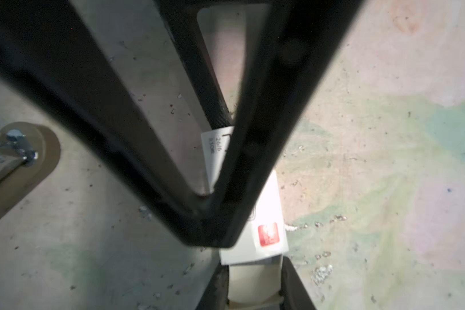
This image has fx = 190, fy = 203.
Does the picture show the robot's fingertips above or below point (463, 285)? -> In the picture, the robot's fingertips are above point (463, 285).
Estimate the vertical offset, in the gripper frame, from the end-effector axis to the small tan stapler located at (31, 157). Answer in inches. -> In the gripper's frame, the vertical correction needed to align with the small tan stapler located at (31, 157) is 1.8 in up.
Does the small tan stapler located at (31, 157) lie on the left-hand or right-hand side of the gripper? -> Left, as far as I can tell.
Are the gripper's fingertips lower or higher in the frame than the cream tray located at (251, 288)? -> In the frame, the gripper's fingertips appear higher than the cream tray located at (251, 288).
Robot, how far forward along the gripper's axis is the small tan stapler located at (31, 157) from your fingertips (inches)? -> 0.9 in more.
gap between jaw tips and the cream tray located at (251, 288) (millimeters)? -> About 12 mm from the cream tray located at (251, 288).
